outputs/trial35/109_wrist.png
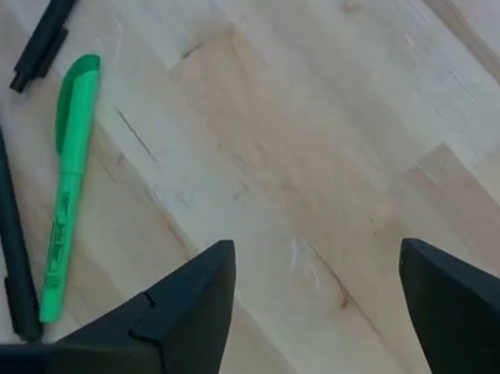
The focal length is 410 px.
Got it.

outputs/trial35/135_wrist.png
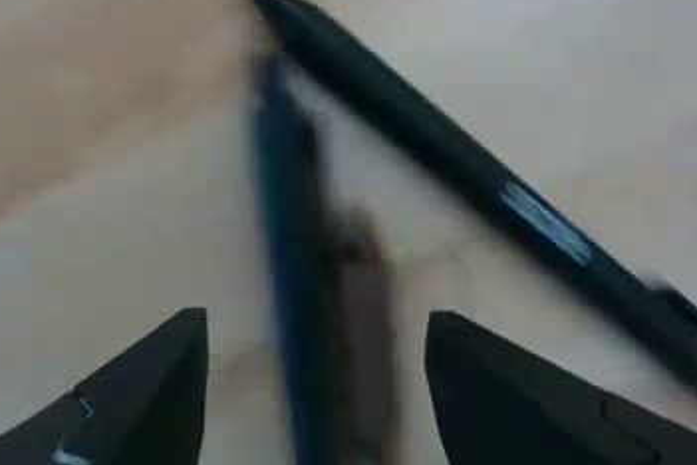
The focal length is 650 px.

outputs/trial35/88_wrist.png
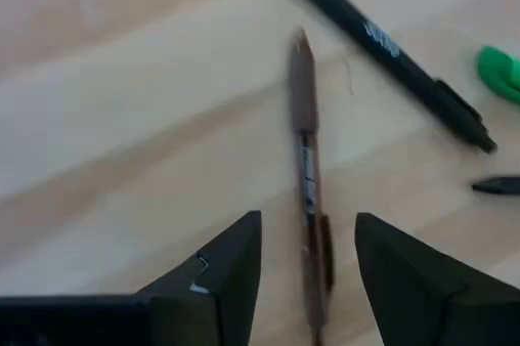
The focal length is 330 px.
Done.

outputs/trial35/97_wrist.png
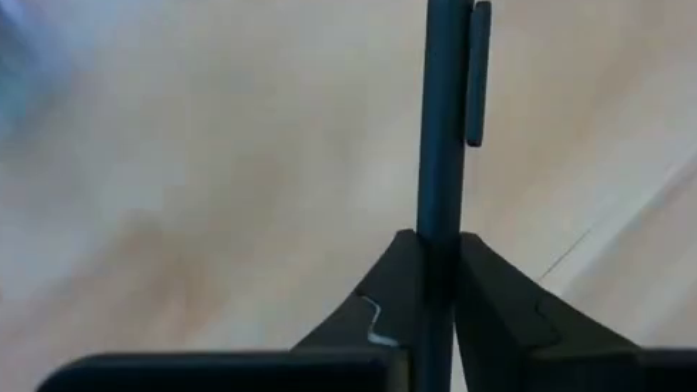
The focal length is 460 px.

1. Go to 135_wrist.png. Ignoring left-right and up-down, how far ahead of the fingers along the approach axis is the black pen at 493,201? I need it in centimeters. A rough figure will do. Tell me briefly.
Looks like 2 centimeters.
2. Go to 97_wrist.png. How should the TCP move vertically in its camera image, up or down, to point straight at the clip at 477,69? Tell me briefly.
Up, as the camera sees it.
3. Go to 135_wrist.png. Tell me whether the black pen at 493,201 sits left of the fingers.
No.
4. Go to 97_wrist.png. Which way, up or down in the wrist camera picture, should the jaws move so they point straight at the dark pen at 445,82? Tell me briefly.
Should be up.
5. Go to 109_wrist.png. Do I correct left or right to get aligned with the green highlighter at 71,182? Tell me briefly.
Looks like left.
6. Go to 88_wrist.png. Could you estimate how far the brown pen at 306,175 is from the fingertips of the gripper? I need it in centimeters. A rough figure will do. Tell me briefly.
Roughly 4 centimeters.
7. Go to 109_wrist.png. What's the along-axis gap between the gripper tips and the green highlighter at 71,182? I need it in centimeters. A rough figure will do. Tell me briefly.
Roughly 10 centimeters ahead of the tips.
